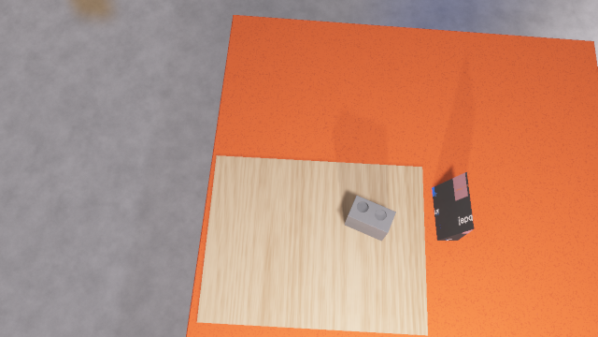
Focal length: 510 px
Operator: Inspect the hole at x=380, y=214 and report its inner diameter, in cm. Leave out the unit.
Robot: 1.9
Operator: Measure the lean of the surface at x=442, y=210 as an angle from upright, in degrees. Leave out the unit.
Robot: 23
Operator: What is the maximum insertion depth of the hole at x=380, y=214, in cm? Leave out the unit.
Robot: 0.4
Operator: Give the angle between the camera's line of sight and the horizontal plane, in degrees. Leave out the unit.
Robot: 70
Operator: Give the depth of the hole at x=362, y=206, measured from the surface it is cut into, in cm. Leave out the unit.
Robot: 0.6
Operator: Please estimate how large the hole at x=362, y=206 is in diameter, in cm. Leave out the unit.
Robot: 1.9
